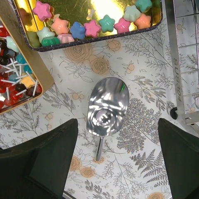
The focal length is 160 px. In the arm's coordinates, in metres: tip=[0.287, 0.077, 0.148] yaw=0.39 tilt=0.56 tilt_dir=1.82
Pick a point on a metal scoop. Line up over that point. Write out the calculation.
Metal scoop: pixel (108, 105)
Where the gripper would land: (113, 97)
Gap right in the picture ≈ -0.008 m
Gap up in the picture ≈ -0.013 m
Picture right, in the arm's axes = (cos(yaw), sin(yaw)) = (cos(0.39), sin(0.39)) = (0.925, 0.380)
Picture up, in the arm's axes = (-sin(yaw), cos(yaw)) = (-0.380, 0.925)
Move = gap right × picture right + gap up × picture up = -0.008 × (0.925, 0.380) + (-0.013) × (-0.380, 0.925) = (-0.002, -0.015) m
Target = tip + move = (0.287, 0.077) + (-0.002, -0.015) = (0.285, 0.062) m
Distance to move = √((-0.002)² + (-0.015)²) = 0.015 m
Lined up before the move (within 0.02 m)? 0.015 < 0.02, so yes
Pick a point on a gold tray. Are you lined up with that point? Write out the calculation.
Gold tray: pixel (90, 8)
Where the gripper would land: (113, 97)
Gap right in the picture ≈ -0.029 m
Gap up in the picture ≈ 0.119 m
Picture right, in the arm's axes = (cos(yaw), sin(yaw)) = (cos(0.39), sin(0.39)) = (0.925, 0.380)
Picture up, in the arm's axes = (-sin(yaw), cos(yaw)) = (-0.380, 0.925)
Move = gap right × picture right + gap up × picture up = -0.029 × (0.925, 0.380) + 0.119 × (-0.380, 0.925) = (-0.072, 0.099) m
Target = tip + move = (0.287, 0.077) + (-0.072, 0.099) = (0.215, 0.176) m
Distance to move = √((-0.072)² + 0.099²) = 0.122 m
Lined up (within 0.02 m)? 0.122 ≥ 0.02, so no
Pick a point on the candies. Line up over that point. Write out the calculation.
Candies: pixel (92, 27)
Where the gripper would land: (113, 97)
Gap right in the picture ≈ -0.027 m
Gap up in the picture ≈ 0.092 m
Picture right, in the arm's axes = (cos(yaw), sin(yaw)) = (cos(0.39), sin(0.39)) = (0.925, 0.380)
Picture up, in the arm's axes = (-sin(yaw), cos(yaw)) = (-0.380, 0.925)
Move = gap right × picture right + gap up × picture up = -0.027 × (0.925, 0.380) + 0.092 × (-0.380, 0.925) = (-0.060, 0.075) m
Target = tip + move = (0.287, 0.077) + (-0.060, 0.075) = (0.227, 0.152) m
Distance to move = √((-0.060)² + 0.075²) = 0.096 m
Lined up before the move (within 0.02 m)? 0.096 ≥ 0.02, so no
